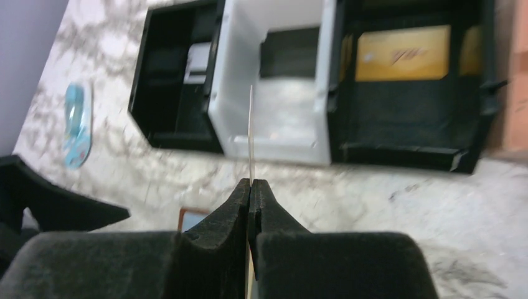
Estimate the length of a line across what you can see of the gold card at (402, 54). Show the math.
Real size ~ 5.7 cm
Edge pixels: (402, 29), (403, 80)
Size in the image = sqrt((403 - 402)**2 + (80 - 29)**2) = 51 px
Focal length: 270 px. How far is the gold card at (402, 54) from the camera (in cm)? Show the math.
Distance from the camera = focal length * real size / size in the image = 270 * 5.7 / 51 = 30.2 cm
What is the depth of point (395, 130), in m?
0.278
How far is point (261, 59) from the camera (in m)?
0.349
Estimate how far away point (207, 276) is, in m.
0.045
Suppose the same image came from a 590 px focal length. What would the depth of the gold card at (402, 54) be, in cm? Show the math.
Distance from the camera = focal length * real size / size in the image = 590 * 5.7 / 51 = 65.9 cm
